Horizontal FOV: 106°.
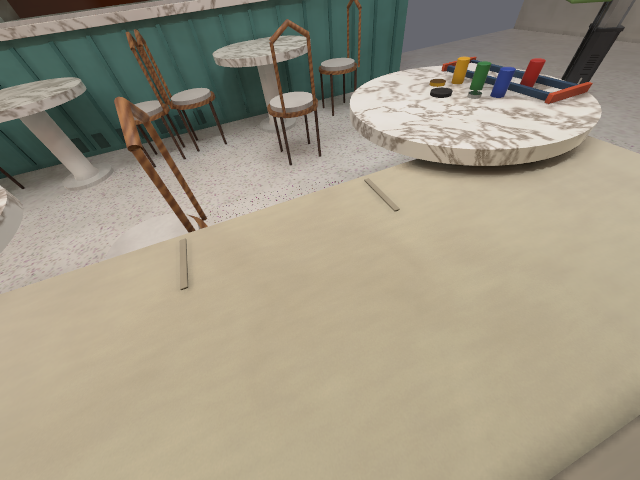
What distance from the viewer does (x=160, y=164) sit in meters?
2.547

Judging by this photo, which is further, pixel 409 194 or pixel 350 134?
pixel 350 134

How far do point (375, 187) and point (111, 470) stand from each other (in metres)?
0.928

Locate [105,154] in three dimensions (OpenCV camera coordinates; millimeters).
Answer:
(-2494, -994, 2834)

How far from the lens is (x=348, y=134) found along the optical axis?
103.06 inches

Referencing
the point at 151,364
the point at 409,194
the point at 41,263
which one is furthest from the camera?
the point at 41,263

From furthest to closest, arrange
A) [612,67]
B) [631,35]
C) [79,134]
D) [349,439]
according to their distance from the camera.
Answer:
[631,35]
[612,67]
[79,134]
[349,439]

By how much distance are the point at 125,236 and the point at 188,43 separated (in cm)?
251.6

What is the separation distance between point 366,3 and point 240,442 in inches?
158.39

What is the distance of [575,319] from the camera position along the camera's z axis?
518 mm

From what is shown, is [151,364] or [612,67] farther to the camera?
[612,67]

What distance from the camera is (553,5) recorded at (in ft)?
14.825

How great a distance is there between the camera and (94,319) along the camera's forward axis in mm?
623

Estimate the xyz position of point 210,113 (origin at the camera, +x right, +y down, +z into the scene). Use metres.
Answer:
(-1.346, -1.555, 2.997)

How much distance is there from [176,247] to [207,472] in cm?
57.9

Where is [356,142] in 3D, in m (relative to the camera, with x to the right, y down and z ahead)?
(0.372, -0.993, 2.483)

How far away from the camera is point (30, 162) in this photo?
2.640 m

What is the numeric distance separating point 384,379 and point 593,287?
536 mm

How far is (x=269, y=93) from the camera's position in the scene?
8.616ft

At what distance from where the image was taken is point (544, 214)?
72.4 cm

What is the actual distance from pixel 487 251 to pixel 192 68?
3312mm

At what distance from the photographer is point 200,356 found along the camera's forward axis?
537 millimetres

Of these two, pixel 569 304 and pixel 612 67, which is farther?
pixel 612 67
